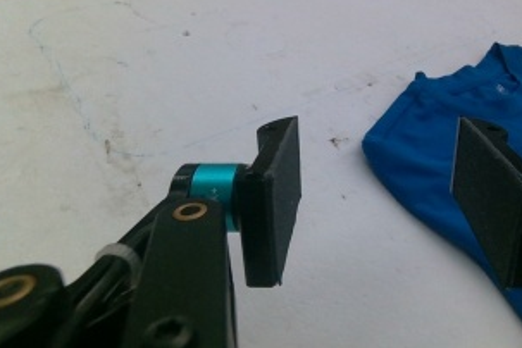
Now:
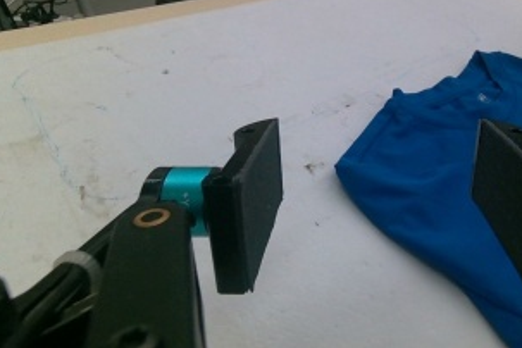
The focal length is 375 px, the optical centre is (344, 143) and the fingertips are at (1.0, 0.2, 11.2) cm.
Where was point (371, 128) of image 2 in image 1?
[394, 108]
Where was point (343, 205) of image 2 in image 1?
[369, 181]
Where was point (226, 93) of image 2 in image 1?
[248, 61]
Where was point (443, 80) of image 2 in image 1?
[462, 68]
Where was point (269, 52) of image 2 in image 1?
[290, 24]
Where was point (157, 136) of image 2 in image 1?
[181, 97]
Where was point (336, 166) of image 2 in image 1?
[362, 142]
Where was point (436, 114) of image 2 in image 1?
[457, 100]
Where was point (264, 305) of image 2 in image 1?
[295, 272]
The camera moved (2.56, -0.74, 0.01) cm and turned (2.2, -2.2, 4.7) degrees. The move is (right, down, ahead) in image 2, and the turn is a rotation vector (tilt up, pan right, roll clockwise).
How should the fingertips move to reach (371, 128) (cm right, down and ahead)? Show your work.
Same point in image 1: (394, 108)
Lens distortion: small
Corrected for the turn = (394, 108) rotated by (-2.2, 2.2, -4.7) degrees = (406, 118)
Parallax in x = 406 - 371 = 35 px
Pixels from centre = 406 - 344 = 62 px
Depth = (focal length × move right - pixels from centre × move ahead) / parallax = (375 × 2.56 - 62 × 0.01) / 35 = (960 - 0.62) / 35 = 959.38 / 35 = 27.4 cm
Right of the camera = (x - centre x) × depth / focal length = (371 - 344) × 27.4 / 375 = 2.0 cm
Down from the camera = (y - centre y) × depth / focal length = (128 - 143) × 27.4 / 375 = -1.1 cm
From the fingertips = (right, down, depth) - fingertips = (2.0, -1.1, 27.4) - (1.0, 0.2, 11.2) = (1.0, -1.3, 16.2) cm
Between the fingers? no
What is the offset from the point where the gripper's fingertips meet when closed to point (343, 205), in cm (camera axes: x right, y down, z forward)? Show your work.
Same point in image 1: (369, 181)
Lens distortion: small
Corrected for the turn = (369, 181) rotated by (-2.2, 2.2, -4.7) degrees = (387, 193)
Parallax in x = 387 - 343 = 44 px
Pixels from centre = 387 - 344 = 43 px
Depth = (focal length × move right - pixels from centre × move ahead) / parallax = (375 × 2.56 - 43 × 0.01) / 44 = (960 - 0.43) / 44 = 959.57 / 44 = 21.8 cm
Right of the camera = (x - centre x) × depth / focal length = (343 - 344) × 21.8 / 375 = -0.1 cm
Down from the camera = (y - centre y) × depth / focal length = (205 - 143) × 21.8 / 375 = 3.6 cm
From the fingertips = (right, down, depth) - fingertips = (-0.1, 3.6, 21.8) - (1.0, 0.2, 11.2) = (-1.1, 3.4, 10.6) cm
Between the fingers? no
